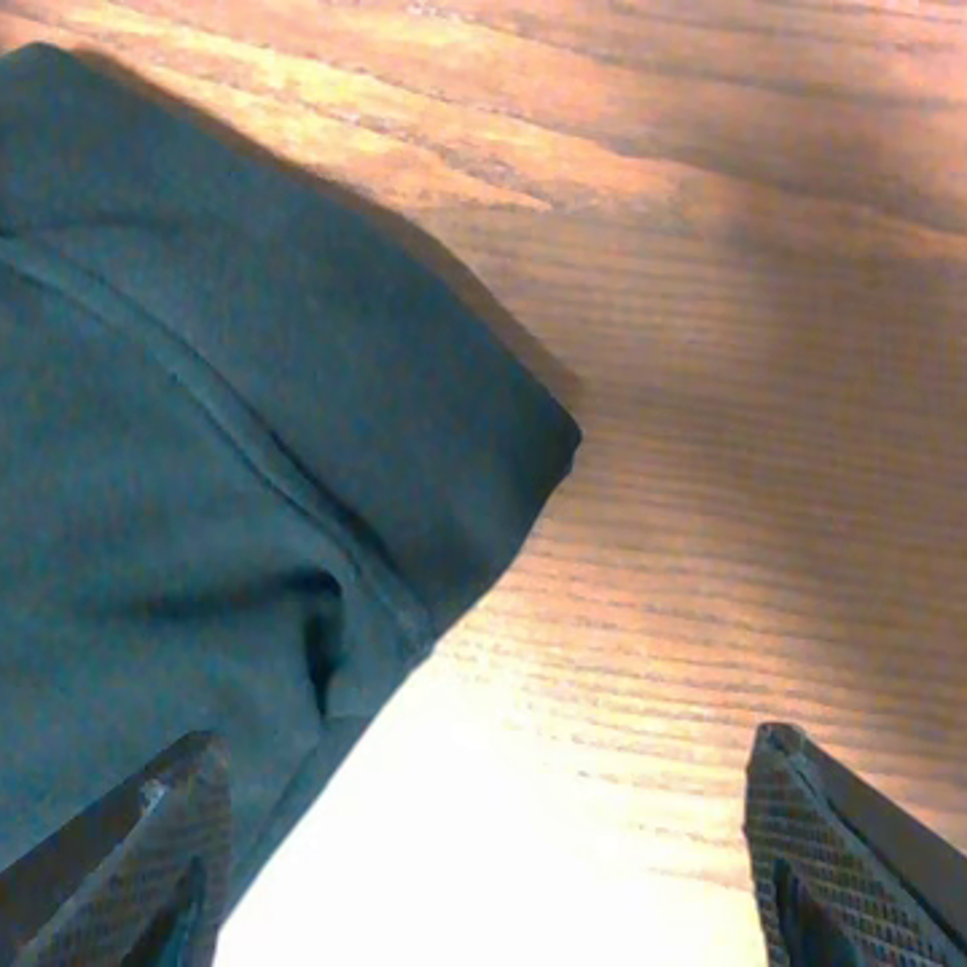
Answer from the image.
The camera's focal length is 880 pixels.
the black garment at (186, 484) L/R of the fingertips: Left.
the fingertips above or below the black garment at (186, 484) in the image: Below.
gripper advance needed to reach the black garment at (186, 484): 12.2 cm.
